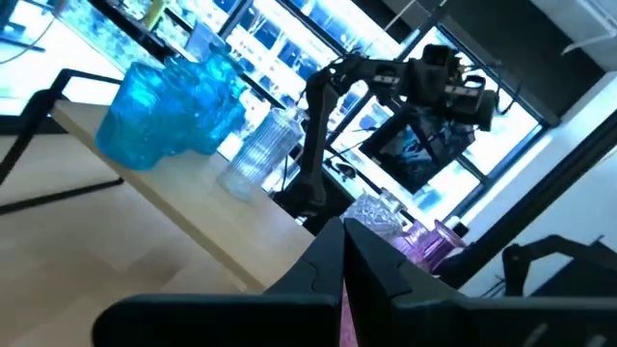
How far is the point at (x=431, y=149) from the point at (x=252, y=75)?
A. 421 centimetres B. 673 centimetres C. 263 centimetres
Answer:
C
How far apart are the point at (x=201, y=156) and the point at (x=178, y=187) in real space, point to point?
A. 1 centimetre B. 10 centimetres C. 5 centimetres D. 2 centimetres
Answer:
B
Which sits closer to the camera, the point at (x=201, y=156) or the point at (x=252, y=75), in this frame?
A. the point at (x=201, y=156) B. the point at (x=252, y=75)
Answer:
A
